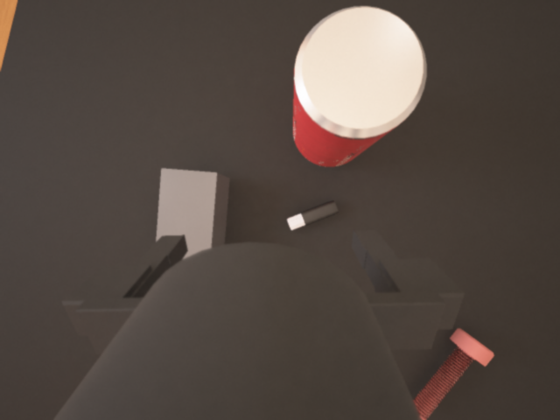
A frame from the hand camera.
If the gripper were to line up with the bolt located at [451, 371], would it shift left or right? right
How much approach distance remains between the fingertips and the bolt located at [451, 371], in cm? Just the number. 2.3
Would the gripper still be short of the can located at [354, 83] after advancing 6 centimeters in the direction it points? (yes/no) no
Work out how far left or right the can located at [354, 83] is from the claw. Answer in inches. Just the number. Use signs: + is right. 1.9
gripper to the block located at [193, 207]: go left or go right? left
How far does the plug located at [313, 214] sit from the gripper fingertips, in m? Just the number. 0.099
